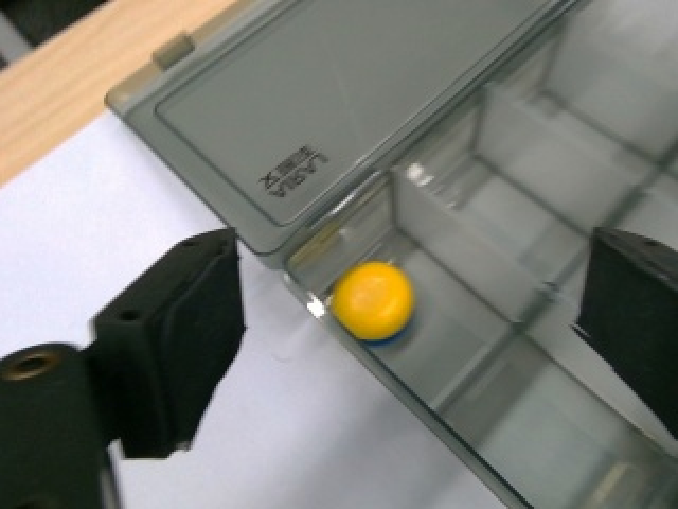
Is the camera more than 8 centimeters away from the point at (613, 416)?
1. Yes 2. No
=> 1.
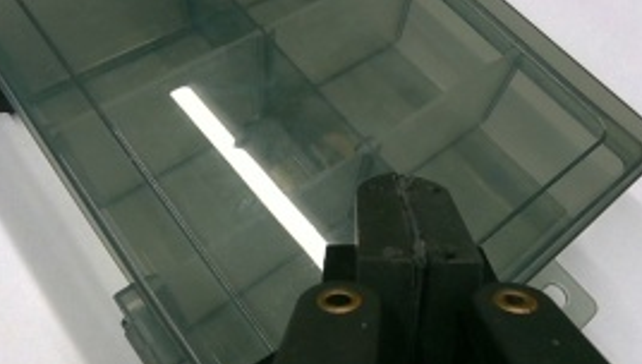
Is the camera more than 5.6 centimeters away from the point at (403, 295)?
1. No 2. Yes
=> 2.
